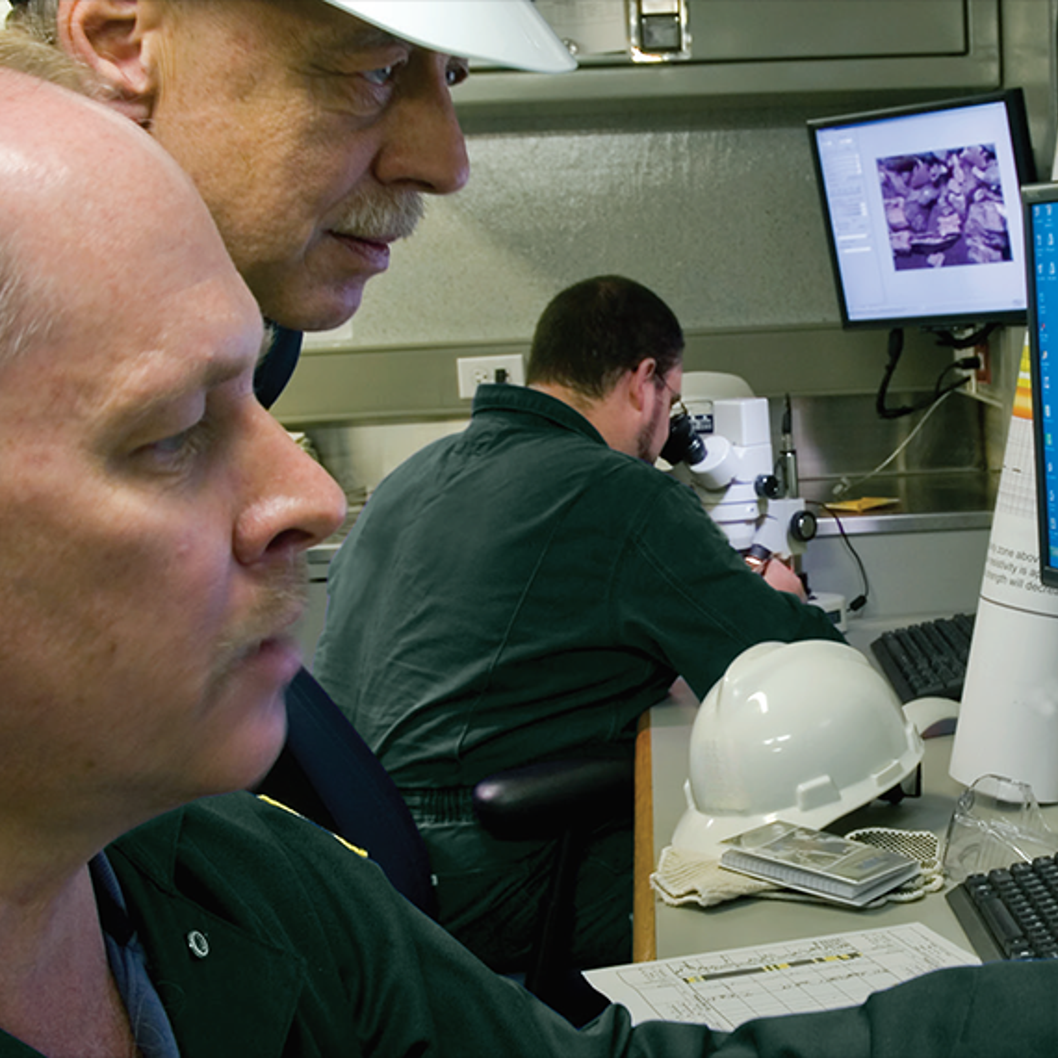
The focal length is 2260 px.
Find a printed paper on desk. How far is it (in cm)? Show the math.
Location: (778, 977)
Edges: (587, 980), (971, 953)
Size in pixels = √((971 - 587)² + (980 - 953)²) = 385 px
Physical size ≈ 24.0 cm
Depth = focal length · physical size / size in pixels = 2260 · 24.0 / 385 = 140.9 cm
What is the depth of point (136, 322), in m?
0.855
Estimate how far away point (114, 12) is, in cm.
135.1
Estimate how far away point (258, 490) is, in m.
0.891
